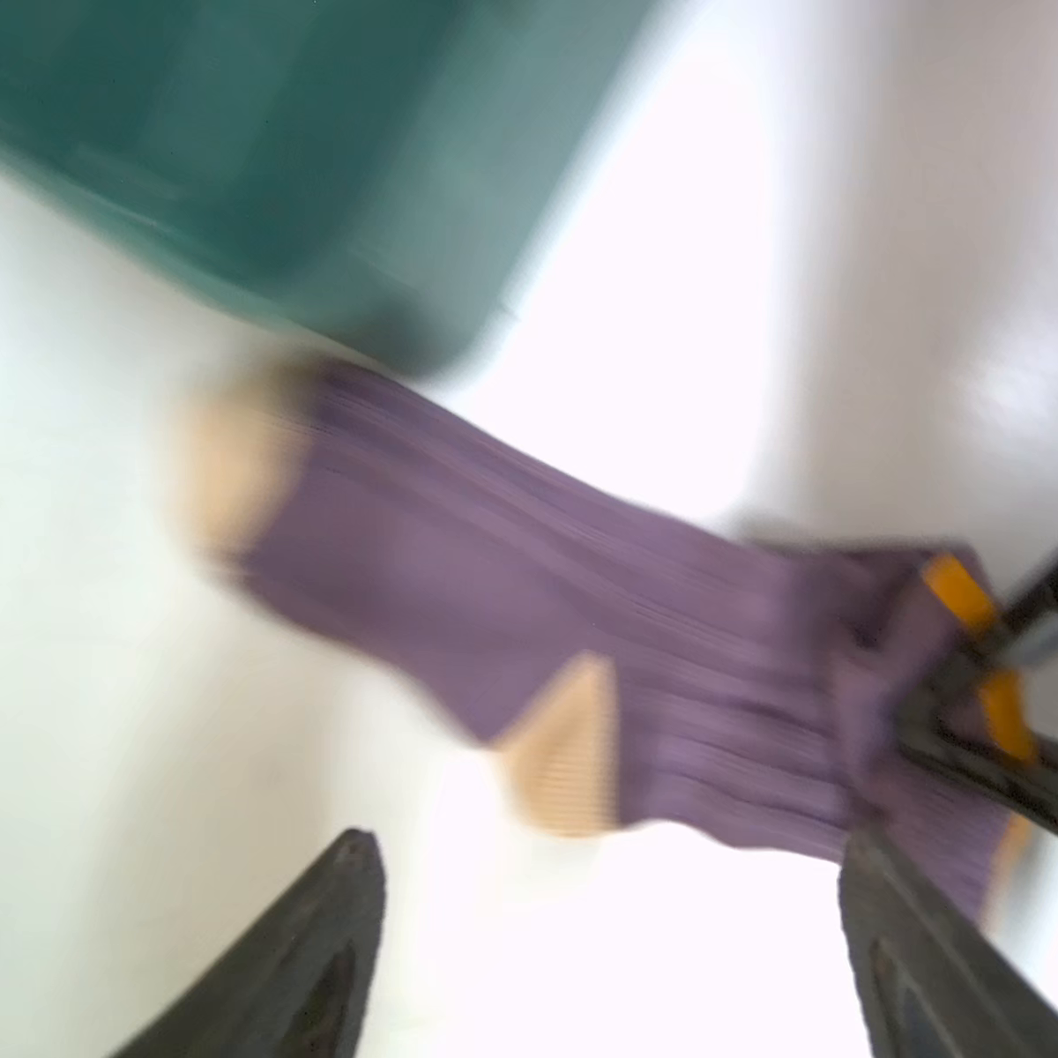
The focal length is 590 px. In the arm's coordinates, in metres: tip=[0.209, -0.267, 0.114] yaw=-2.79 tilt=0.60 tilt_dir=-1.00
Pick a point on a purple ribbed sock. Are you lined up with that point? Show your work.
Purple ribbed sock: pixel (502, 588)
Spot straight below the gripper: (651, 740)
Offset right in the picture ≈ -0.045 m
Offset up in the picture ≈ 0.044 m
Picture right, in the arm's axes = (cos(yaw), sin(yaw)) = (cos(-2.79), sin(-2.79)) = (-0.939, -0.344)
Picture up, in the arm's axes = (-sin(yaw), cos(yaw)) = (0.344, -0.939)
Move = offset right × picture right + offset up × picture up = -0.045 × (-0.939, -0.344) + 0.044 × (0.344, -0.939) = (0.057, -0.026) m
Goal = tip + move = (0.209, -0.267) + (0.057, -0.026) = (0.266, -0.293) m
Distance to move = √(0.057² + (-0.026)²) = 0.063 m
Lined up (within 0.02 m)? 0.063 ≥ 0.02, so no
